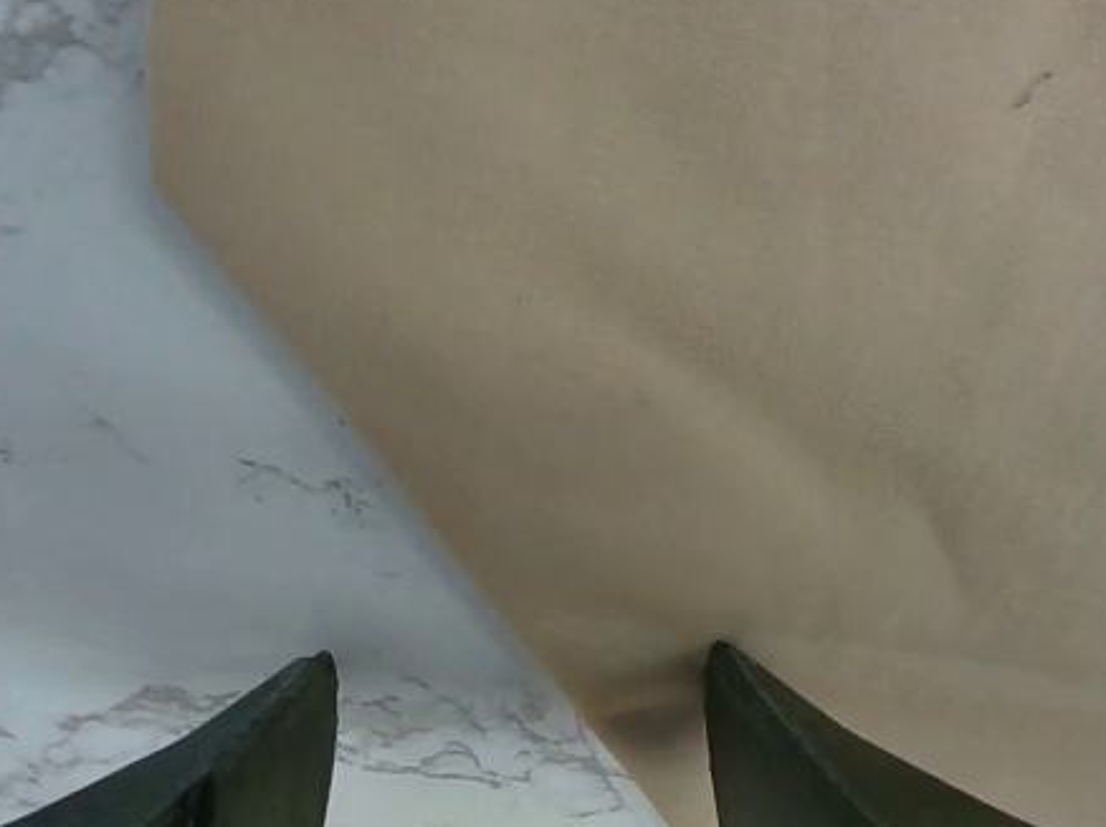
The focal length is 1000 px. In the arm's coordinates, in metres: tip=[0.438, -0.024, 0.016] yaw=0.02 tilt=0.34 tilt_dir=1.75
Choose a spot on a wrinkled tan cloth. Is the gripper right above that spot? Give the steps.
Wrinkled tan cloth: at (836, 307)
Spot straight below the gripper: (519, 661)
Gap right in the picture ≈ 0.040 m
Gap up in the picture ≈ 0.055 m
Picture right, in the arm's axes = (cos(yaw), sin(yaw)) = (cos(0.02), sin(0.02)) = (1.000, 0.020)
Picture up, in the arm's axes = (-sin(yaw), cos(yaw)) = (-0.020, 1.000)
Move = gap right * picture right + gap up * picture up = 0.040 * (1.000, 0.020) + 0.055 * (-0.020, 1.000) = (0.039, 0.056) m
New position = tip + move = (0.438, -0.024) + (0.039, 0.056) = (0.477, 0.032) m
Distance to move = sqrt(0.039^2 + 0.056^2) = 0.068 m
Lined up (within 0.02 m)? 0.068 >= 0.02, so no
